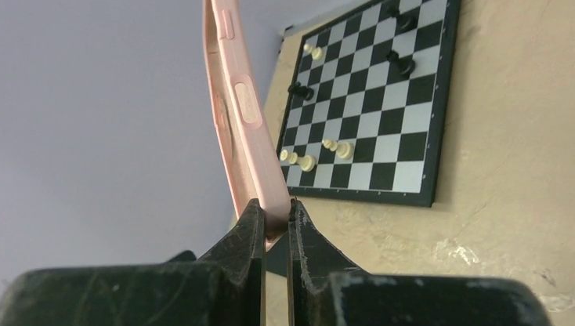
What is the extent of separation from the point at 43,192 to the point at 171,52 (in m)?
0.36

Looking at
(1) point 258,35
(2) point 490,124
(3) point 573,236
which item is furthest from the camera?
(1) point 258,35

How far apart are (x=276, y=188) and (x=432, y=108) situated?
32.1 cm

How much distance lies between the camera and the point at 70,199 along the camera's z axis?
0.61 metres

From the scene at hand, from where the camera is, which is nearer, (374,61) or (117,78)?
(374,61)

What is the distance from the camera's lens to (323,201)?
517mm

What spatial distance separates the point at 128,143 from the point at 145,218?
0.510ft

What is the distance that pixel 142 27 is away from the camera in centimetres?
65.8

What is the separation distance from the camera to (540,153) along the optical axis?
0.31 m

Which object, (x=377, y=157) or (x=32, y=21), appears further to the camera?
(x=32, y=21)

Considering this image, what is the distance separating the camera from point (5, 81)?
54.9 cm

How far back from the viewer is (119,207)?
66.1 centimetres

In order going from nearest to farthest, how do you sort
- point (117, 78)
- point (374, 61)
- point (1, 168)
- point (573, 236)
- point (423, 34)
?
point (573, 236) → point (423, 34) → point (374, 61) → point (1, 168) → point (117, 78)

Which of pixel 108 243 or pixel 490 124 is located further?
pixel 108 243

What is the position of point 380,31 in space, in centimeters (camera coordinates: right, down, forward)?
(13.3, -18.8, 49.2)

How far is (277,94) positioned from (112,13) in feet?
1.15

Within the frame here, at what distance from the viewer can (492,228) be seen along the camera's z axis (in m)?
0.32

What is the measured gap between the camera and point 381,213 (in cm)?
42.9

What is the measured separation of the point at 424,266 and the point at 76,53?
0.66m

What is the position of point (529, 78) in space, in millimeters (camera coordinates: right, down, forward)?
(237, -82, 334)

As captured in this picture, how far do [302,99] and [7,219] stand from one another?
0.55 meters

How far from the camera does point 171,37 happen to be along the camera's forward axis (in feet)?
2.26

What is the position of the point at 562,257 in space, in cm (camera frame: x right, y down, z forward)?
(22.2, 7.7, 27.6)
